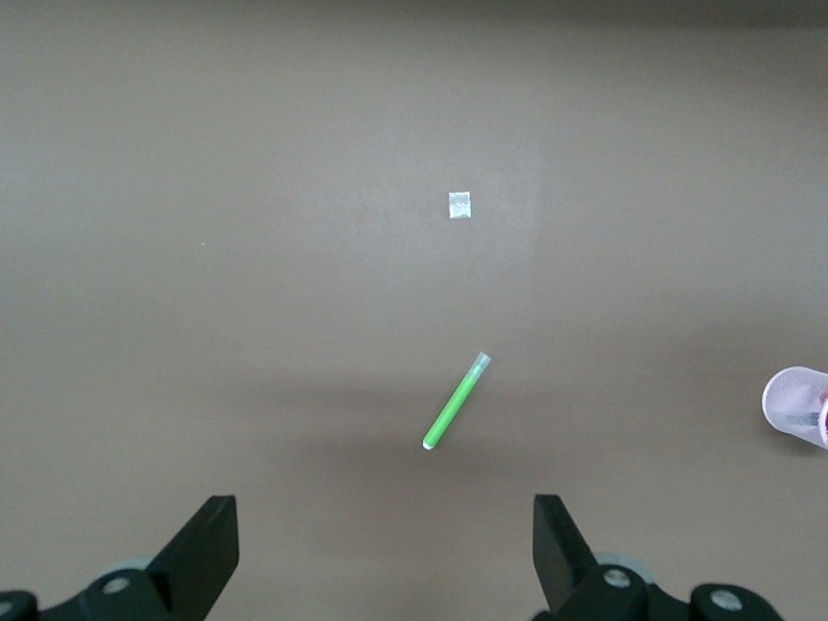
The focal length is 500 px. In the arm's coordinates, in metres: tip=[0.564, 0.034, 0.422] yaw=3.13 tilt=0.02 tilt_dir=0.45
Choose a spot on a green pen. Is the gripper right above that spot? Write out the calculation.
Green pen: at (481, 362)
Going straight down, the gripper lands at: (416, 333)
Gap right in the picture ≈ 0.076 m
Gap up in the picture ≈ -0.036 m
Picture right, in the arm's axes = (cos(yaw), sin(yaw)) = (cos(3.13), sin(3.13)) = (-1.000, 0.012)
Picture up, in the arm's axes = (-sin(yaw), cos(yaw)) = (-0.012, -1.000)
Move = gap right · picture right + gap up · picture up = 0.076 · (-1.000, 0.012) + (-0.036) · (-0.012, -1.000) = (-0.076, 0.037) m
New position = tip + move = (0.564, 0.034) + (-0.076, 0.037) = (0.488, 0.071) m
Distance to move = √((-0.076)² + 0.037²) = 0.085 m
Lined up (within 0.02 m)? 0.085 ≥ 0.02, so no
